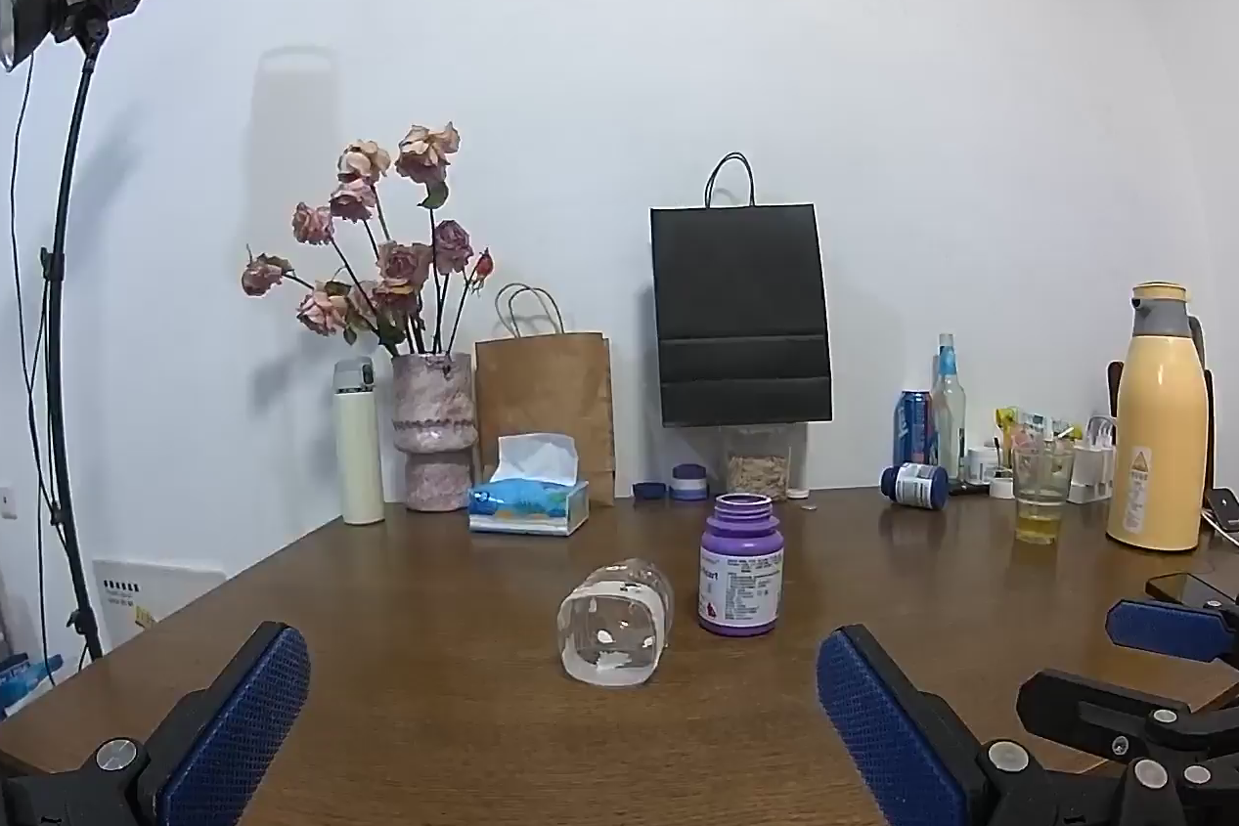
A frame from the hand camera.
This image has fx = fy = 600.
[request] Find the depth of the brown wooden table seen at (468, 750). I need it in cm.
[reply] About 28.9 cm from the camera.
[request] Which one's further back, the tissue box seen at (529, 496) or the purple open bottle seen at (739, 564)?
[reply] The tissue box.
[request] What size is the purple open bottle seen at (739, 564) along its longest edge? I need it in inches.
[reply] I'd put the purple open bottle seen at (739, 564) at 4.1 in.
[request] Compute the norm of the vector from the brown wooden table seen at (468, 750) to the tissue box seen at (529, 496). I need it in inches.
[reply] About 18.1 in.
